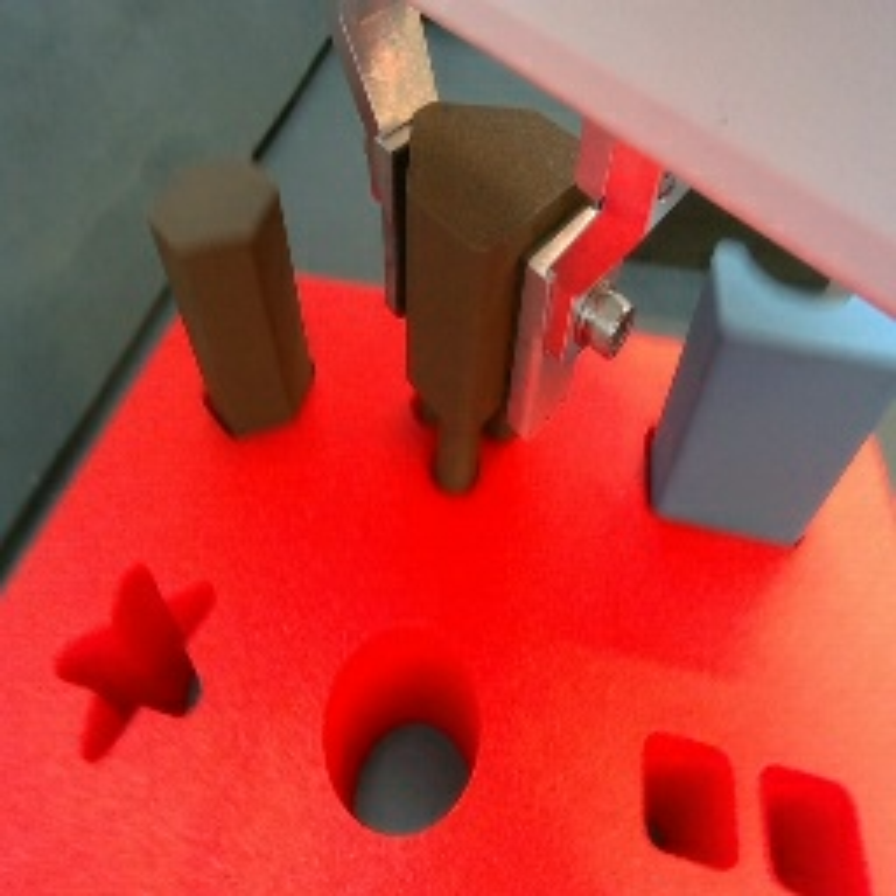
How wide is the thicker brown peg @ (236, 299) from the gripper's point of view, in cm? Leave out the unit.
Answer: 3.1
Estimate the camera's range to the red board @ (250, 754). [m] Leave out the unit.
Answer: 0.121
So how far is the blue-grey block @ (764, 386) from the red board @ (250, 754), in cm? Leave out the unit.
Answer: 12.9
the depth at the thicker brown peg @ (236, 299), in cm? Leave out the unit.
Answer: 14.0
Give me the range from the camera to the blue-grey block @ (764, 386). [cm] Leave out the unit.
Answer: 11.9
